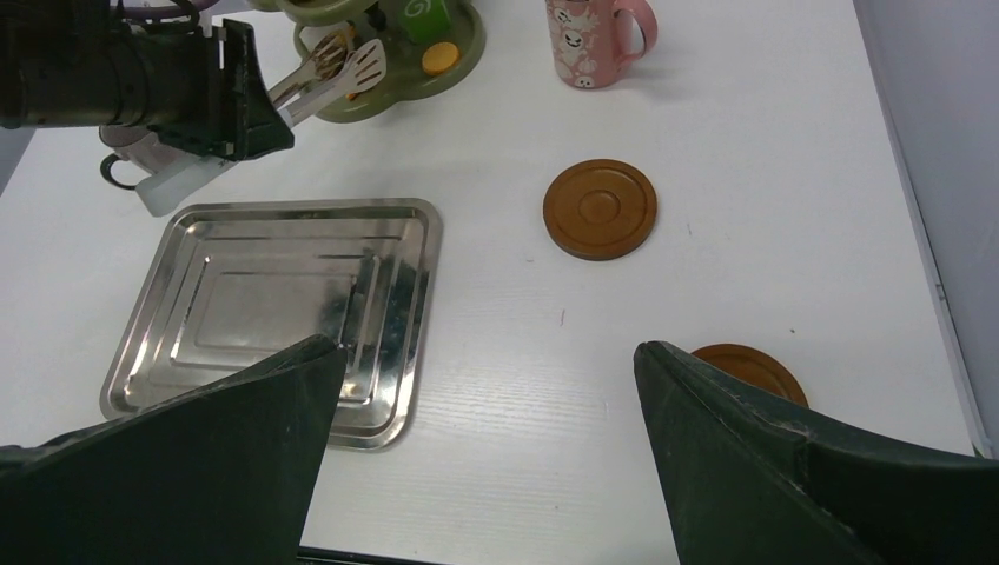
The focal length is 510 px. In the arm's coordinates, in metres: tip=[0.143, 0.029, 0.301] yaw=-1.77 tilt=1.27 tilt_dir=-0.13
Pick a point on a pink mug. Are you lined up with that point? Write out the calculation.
Pink mug: pixel (588, 22)
Where the gripper would land if it went straight down: (568, 435)
Error right in the picture ≈ 0.042 m
Error up in the picture ≈ 0.370 m
Picture right, in the arm's axes = (cos(yaw), sin(yaw)) = (cos(-1.77), sin(-1.77)) = (-0.198, -0.980)
Picture up, in the arm's axes = (-sin(yaw), cos(yaw)) = (0.980, -0.198)
Move = error right · picture right + error up · picture up = 0.042 · (-0.198, -0.980) + 0.370 · (0.980, -0.198) = (0.354, -0.114) m
Target = tip + move = (0.143, 0.029) + (0.354, -0.114) = (0.497, -0.085) m
Length of the move = √(0.354² + (-0.114)²) = 0.372 m
Lined up (within 0.02 m)? 0.372 ≥ 0.02, so no
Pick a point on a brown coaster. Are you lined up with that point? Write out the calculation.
Brown coaster: pixel (601, 206)
Where the gripper would land if it went straight down: (568, 435)
Error right in the picture ≈ 0.041 m
Error up in the picture ≈ 0.214 m
Picture right, in the arm's axes = (cos(yaw), sin(yaw)) = (cos(-1.77), sin(-1.77)) = (-0.198, -0.980)
Picture up, in the arm's axes = (-sin(yaw), cos(yaw)) = (0.980, -0.198)
Move = error right · picture right + error up · picture up = 0.041 · (-0.198, -0.980) + 0.214 · (0.980, -0.198) = (0.202, -0.083) m
Target = tip + move = (0.143, 0.029) + (0.202, -0.083) = (0.345, -0.054) m
Length of the move = √(0.202² + (-0.083)²) = 0.218 m
Lined up (within 0.02 m)? 0.218 ≥ 0.02, so no
